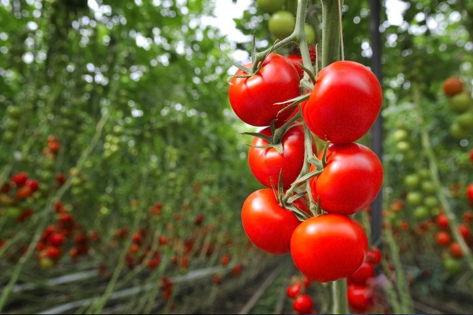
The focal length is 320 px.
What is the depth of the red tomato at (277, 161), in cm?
38.3
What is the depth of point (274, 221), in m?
0.386
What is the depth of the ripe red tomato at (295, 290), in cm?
85.0
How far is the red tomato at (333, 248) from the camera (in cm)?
33.5
